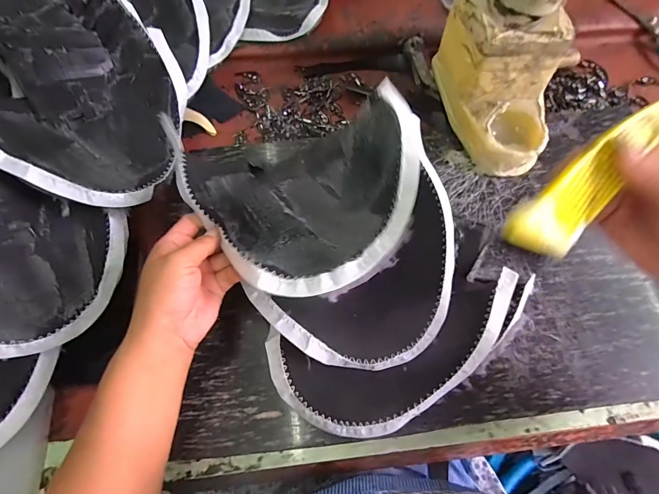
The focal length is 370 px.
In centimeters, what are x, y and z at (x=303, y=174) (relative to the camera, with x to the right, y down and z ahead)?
(-2.5, -6.8, 34.9)

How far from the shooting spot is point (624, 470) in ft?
1.967

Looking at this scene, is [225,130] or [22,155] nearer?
[22,155]

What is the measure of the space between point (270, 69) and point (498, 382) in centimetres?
50.6

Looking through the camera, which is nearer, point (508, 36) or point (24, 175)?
point (24, 175)

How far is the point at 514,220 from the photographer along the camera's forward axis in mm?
221

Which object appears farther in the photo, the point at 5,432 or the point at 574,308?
the point at 574,308

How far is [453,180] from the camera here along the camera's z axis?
46.5 centimetres

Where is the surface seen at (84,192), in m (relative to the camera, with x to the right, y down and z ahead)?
(-0.243, -0.054, 0.372)

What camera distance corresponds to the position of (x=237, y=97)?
1.780ft

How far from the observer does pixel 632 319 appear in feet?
1.295

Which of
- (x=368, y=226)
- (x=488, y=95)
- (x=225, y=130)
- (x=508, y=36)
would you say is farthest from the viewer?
(x=225, y=130)

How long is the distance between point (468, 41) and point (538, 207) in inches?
11.62

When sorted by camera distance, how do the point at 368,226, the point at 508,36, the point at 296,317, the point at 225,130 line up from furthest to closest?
the point at 225,130
the point at 508,36
the point at 296,317
the point at 368,226

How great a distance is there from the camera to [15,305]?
0.343 meters

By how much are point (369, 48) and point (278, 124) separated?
0.182m

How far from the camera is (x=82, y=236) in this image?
0.384 metres

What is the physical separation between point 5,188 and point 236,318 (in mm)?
271

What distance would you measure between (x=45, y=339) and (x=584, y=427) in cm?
52.7

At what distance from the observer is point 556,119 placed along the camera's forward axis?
1.660ft

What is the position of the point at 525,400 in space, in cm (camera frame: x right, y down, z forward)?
(19.2, 15.1, 36.6)

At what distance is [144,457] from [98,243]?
0.711 ft

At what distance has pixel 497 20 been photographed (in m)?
0.401
